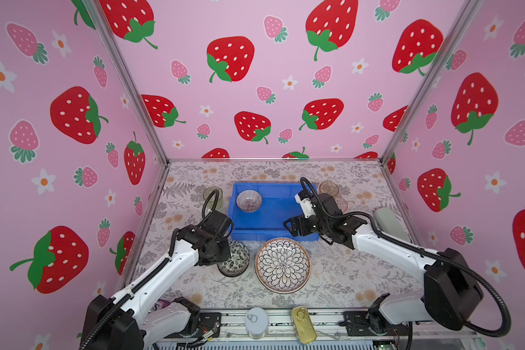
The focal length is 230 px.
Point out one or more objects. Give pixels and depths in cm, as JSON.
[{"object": "white round can", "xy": [256, 320], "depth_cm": 71.4}, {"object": "yellow oval tin", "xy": [306, 333], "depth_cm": 70.1}, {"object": "aluminium base rail", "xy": [212, 334], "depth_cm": 72.8}, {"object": "large floral patterned plate", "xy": [283, 265], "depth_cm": 86.7}]
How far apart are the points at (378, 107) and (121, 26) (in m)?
1.059
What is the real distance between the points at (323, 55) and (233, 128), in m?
0.499
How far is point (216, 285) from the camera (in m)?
0.841
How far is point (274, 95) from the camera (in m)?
1.007
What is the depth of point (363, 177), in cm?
116.9
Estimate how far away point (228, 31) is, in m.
0.812
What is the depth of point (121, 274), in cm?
90.5
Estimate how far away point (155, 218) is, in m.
1.025
